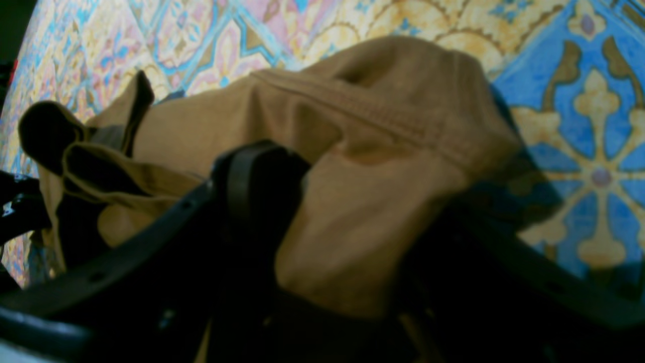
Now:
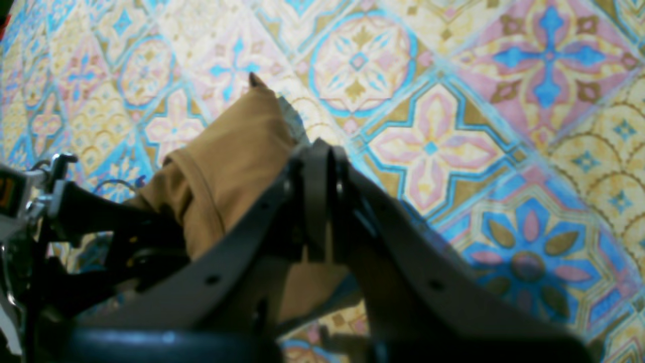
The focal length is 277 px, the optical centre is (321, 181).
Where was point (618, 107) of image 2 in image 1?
out of view
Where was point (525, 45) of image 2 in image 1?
out of view
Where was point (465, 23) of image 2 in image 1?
out of view
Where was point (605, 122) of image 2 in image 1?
out of view
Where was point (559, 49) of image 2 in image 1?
out of view
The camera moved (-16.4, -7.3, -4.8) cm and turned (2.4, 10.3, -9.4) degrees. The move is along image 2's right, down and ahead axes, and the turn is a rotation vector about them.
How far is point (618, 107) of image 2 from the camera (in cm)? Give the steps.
Same point in image 1: out of view, so can't triangulate
Depth: about 15.6 cm
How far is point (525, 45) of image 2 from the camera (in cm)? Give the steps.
Same point in image 1: out of view, so can't triangulate
Depth: about 17.7 cm
